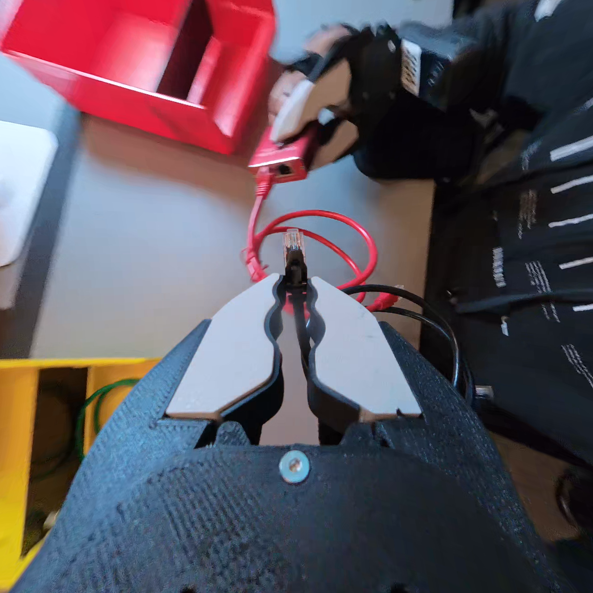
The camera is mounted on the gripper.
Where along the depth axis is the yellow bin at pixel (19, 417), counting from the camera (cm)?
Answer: ~35.0 centimetres
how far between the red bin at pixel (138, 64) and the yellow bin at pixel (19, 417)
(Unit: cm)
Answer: ~56.6 centimetres
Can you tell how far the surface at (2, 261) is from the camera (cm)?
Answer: ~37.1 centimetres
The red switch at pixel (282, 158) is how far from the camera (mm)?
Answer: ~223 millimetres
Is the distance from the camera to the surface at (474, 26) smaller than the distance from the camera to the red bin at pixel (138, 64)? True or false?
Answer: true
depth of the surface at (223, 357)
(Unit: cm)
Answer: ~7.9 centimetres
